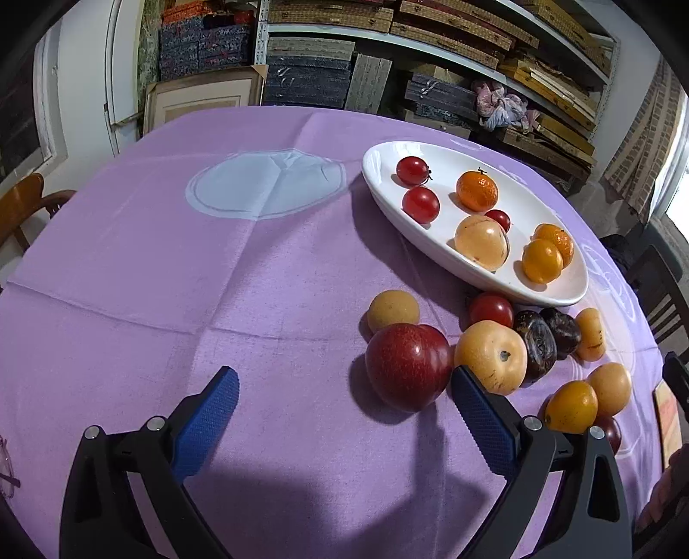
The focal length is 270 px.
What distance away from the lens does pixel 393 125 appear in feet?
1.555

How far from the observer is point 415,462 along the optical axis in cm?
10.6

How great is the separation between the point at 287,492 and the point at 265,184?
0.823 ft

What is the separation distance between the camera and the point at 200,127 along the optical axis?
36.3 cm

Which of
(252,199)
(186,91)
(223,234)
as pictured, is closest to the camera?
(223,234)

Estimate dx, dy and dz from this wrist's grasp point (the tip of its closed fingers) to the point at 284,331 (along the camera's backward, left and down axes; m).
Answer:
(-0.011, 0.034, -0.014)

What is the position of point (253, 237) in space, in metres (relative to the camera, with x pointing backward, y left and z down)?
(-0.186, 0.069, -0.042)

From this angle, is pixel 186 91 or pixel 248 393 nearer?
pixel 248 393

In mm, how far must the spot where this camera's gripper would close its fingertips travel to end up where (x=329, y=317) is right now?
32

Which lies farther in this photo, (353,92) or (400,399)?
(353,92)

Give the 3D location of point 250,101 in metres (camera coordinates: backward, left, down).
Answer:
(-0.903, 0.431, -0.863)

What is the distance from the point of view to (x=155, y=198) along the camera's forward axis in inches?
8.17

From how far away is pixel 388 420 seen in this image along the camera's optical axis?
0.119 metres

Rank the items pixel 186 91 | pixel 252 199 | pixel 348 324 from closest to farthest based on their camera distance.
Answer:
pixel 348 324
pixel 252 199
pixel 186 91

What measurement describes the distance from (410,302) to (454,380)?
4.8 centimetres

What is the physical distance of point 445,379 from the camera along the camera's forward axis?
0.355 ft

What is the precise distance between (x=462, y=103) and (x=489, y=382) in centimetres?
139.6

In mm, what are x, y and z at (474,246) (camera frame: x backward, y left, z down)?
(-172, -92, -34)

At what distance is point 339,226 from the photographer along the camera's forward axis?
0.208 m

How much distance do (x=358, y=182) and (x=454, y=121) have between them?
3.927 ft

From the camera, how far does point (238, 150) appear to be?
11.49 inches

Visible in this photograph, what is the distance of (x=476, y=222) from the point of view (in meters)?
0.173

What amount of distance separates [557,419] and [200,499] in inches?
7.67

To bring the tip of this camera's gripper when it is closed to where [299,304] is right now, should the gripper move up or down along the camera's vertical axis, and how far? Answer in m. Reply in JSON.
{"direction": "up", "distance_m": 0.028}

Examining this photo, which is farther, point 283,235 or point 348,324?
point 283,235

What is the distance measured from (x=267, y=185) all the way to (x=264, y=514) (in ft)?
0.845

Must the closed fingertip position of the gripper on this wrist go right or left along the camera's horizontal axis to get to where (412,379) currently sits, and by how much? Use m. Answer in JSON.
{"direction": "right", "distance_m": 0.027}
